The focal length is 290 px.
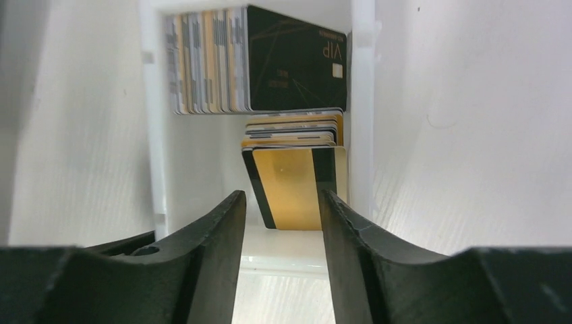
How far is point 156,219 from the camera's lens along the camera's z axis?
0.168m

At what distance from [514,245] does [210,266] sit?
0.735ft

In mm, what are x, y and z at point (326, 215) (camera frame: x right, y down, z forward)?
(19, 24, 131)

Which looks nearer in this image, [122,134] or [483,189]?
[483,189]

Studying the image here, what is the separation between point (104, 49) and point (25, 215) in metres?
0.181

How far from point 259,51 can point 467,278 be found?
0.143 m

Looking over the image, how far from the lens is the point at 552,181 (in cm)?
19.6

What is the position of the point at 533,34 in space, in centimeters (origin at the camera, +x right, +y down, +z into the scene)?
(16.1, -8.4, 18.8)

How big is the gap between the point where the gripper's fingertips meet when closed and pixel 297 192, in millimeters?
43

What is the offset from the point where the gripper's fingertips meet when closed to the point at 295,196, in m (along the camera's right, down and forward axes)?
(0.009, 0.005, 0.045)

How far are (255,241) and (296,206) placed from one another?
0.058 metres

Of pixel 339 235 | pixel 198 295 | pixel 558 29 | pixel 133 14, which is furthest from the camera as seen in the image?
pixel 133 14

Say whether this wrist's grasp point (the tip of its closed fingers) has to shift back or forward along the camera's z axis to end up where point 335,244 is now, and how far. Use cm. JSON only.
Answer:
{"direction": "back", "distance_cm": 4.2}

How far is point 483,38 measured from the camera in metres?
0.193

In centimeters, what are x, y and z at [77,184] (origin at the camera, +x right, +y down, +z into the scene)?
(-19.1, 2.0, 26.6)

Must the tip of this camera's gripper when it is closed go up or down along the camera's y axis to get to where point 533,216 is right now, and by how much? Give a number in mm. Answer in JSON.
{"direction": "down", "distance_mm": 20}

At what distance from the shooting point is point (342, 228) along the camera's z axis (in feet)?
0.312

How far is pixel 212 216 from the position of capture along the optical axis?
10.6 centimetres

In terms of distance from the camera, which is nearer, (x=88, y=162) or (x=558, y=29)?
(x=558, y=29)

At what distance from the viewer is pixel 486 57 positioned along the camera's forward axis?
0.194 meters

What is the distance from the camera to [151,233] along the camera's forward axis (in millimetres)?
212

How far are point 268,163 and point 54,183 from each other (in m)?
0.226

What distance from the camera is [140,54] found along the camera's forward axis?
238 millimetres

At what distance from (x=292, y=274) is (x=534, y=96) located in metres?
0.209

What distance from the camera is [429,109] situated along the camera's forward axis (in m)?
0.204

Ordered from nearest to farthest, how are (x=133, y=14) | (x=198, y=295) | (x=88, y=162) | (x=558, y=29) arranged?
(x=198, y=295) < (x=558, y=29) < (x=133, y=14) < (x=88, y=162)
